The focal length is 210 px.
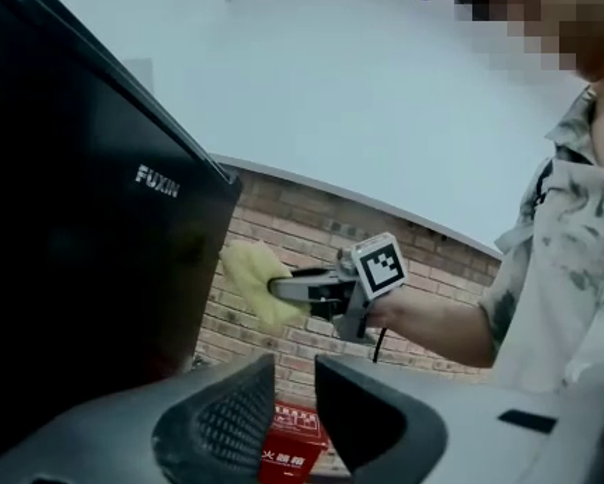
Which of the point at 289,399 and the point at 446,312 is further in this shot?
the point at 289,399

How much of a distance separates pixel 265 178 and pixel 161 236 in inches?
28.46

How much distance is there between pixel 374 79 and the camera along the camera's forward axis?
75.4 centimetres

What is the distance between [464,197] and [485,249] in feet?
0.853

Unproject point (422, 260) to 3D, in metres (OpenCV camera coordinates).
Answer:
(0.540, 0.079, 0.878)

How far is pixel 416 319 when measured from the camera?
0.286 metres

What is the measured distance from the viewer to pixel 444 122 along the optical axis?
76.9 cm

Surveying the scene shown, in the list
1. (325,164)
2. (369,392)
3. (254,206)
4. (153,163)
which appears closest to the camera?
(369,392)

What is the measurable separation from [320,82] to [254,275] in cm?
83.1

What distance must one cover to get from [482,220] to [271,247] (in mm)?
916

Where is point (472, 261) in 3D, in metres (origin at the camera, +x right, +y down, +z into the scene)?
(0.859, 0.093, 0.901)

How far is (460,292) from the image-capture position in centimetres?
88.6

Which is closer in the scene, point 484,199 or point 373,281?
point 373,281

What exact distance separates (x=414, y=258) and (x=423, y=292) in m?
0.163

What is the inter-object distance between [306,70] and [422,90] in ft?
1.717

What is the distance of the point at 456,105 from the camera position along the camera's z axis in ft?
2.571

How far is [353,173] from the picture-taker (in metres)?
0.723

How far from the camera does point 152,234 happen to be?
164 millimetres

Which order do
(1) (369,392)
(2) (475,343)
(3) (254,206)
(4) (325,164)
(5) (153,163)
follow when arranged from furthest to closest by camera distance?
(3) (254,206) → (4) (325,164) → (2) (475,343) → (5) (153,163) → (1) (369,392)

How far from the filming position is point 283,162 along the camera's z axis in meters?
0.708

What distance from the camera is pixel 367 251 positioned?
0.880 feet

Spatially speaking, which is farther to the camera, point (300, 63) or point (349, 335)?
point (300, 63)

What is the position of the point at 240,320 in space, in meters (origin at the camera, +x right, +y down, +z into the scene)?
(-0.250, 0.320, 0.809)
